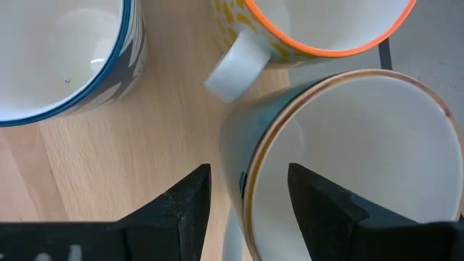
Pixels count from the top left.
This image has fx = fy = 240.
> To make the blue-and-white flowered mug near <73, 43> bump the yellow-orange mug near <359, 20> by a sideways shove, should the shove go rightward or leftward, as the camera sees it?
rightward
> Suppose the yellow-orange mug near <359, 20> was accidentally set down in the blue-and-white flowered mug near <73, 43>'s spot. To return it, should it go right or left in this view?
right
